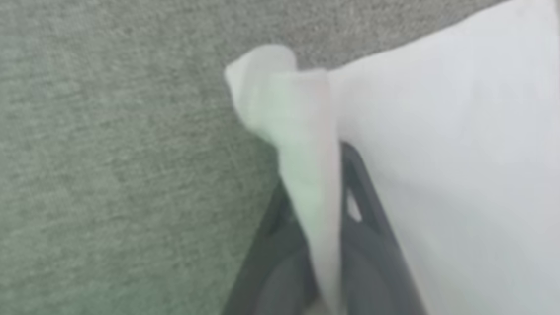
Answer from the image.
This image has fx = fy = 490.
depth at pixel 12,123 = 9.5 centimetres
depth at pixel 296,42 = 9.5 centimetres
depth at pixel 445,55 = 9.5 centimetres
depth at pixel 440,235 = 9.7 centimetres
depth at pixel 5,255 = 9.7 centimetres
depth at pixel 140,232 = 9.7 centimetres
